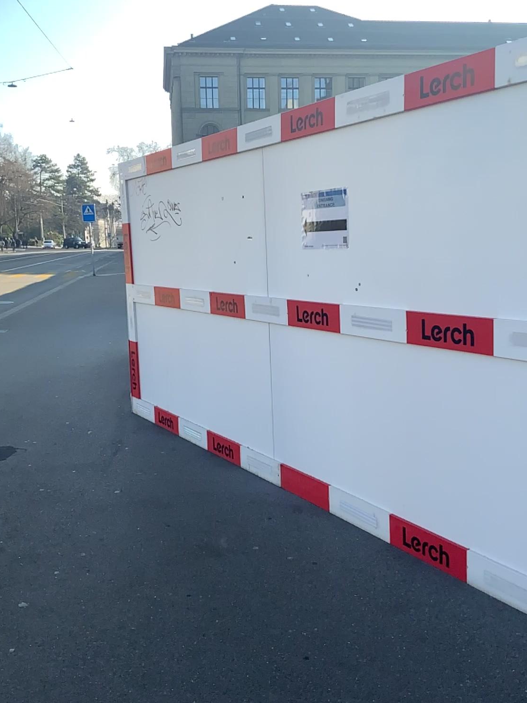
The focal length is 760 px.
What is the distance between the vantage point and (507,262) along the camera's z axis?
9.32ft

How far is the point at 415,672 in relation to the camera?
2.59m

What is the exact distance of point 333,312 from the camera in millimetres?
3864

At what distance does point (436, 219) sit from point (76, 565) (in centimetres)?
225

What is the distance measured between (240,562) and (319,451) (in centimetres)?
87

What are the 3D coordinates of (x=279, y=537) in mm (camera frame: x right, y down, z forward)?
(81, 916, 3753)

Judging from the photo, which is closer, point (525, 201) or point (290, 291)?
point (525, 201)

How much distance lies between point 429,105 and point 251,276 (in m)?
1.75

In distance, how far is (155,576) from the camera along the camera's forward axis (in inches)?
134

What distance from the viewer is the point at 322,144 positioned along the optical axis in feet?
12.4

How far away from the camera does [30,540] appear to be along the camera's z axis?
12.6 ft

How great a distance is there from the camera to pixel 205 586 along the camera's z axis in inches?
129

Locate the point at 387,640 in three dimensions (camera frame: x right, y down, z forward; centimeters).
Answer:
(45, 106, 279)

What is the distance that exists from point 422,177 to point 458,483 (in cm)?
131

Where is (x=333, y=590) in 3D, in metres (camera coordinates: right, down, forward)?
(0.29, 1.00, 3.17)

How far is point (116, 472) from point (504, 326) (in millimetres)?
2897

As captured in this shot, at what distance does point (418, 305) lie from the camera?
10.8 ft

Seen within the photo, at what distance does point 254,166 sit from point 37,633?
272 centimetres

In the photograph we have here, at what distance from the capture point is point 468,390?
3.10 metres
